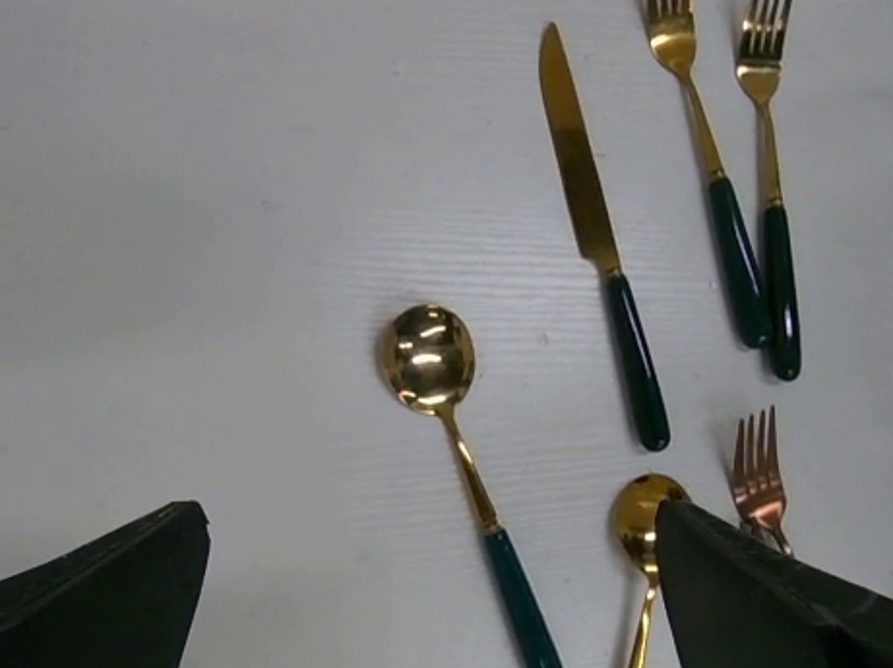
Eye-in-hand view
Operator: Looking through the wrist camera, on which side of the gripper would you find the green handle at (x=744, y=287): left or right?
Robot: right
Operator: If the photo were rotated a quarter turn clockwise, would the green handle end up nearer the bottom or top?
Robot: bottom
